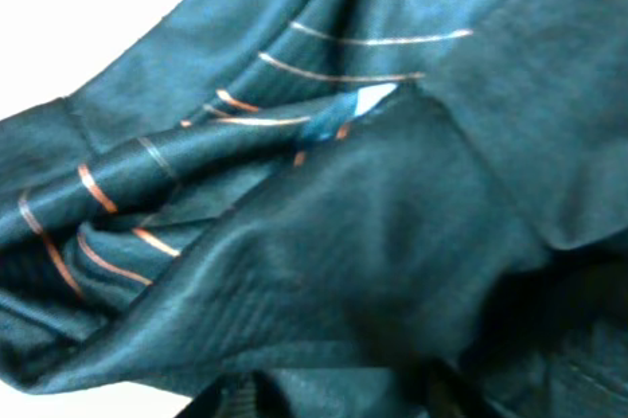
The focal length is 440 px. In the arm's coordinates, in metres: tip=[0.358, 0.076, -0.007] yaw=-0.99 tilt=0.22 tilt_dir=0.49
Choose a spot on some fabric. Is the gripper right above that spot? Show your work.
Fabric: at (510, 226)
Where the gripper would land: (340, 375)
Gap right in the image ≈ 0.037 m
Gap up in the image ≈ 0.033 m
Image right, in the arm's axes = (cos(yaw), sin(yaw)) = (cos(-0.99), sin(-0.99)) = (0.549, -0.836)
Image up, in the arm's axes = (-sin(yaw), cos(yaw)) = (0.836, 0.549)
Move = gap right × image right + gap up × image up = 0.037 × (0.549, -0.836) + 0.033 × (0.836, 0.549) = (0.048, -0.013) m
New position = tip + move = (0.358, 0.076) + (0.048, -0.013) = (0.406, 0.063) m
Length of the move = √(0.048² + (-0.013)²) = 0.050 m
Lined up (within 0.02 m)? 0.050 ≥ 0.02, so no
